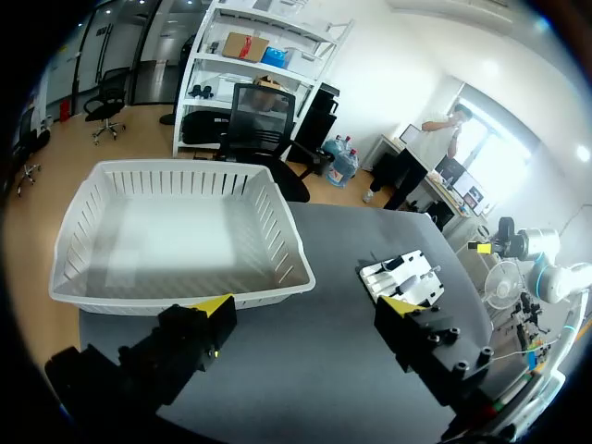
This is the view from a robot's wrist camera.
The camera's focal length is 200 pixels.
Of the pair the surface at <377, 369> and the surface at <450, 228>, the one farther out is the surface at <450, 228>.
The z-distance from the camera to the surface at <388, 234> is 52.4 cm.
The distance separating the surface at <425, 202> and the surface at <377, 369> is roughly 306.6 cm.
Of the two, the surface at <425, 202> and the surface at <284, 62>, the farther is the surface at <425, 202>.
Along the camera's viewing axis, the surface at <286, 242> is 27.1 cm out.
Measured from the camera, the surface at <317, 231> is 40.1 cm away.
